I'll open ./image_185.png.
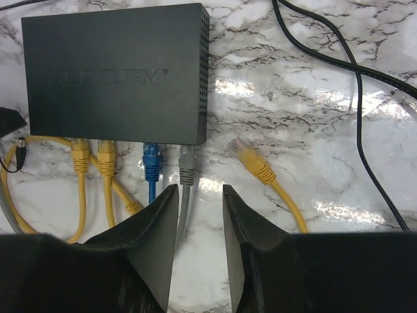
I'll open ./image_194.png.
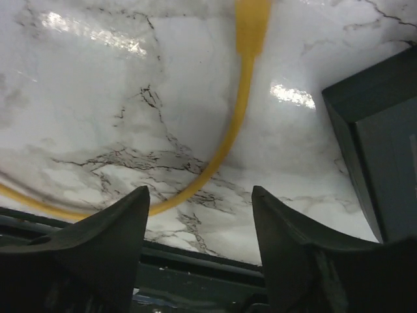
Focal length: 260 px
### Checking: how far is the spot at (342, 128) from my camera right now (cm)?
Around 11.6 cm.

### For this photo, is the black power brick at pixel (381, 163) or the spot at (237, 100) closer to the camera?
Going with the black power brick at pixel (381, 163).

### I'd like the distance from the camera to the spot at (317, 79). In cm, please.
Depth: 12.7 cm.

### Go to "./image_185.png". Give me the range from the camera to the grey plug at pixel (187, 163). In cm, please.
20.3 cm from the camera.

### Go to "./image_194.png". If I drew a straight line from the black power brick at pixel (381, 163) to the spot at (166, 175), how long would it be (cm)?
Roughly 11.8 cm.

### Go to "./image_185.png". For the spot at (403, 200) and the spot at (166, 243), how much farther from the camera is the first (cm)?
Close to 7.4 cm.

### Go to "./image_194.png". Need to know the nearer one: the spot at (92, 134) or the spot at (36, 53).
The spot at (36, 53) is the nearer one.

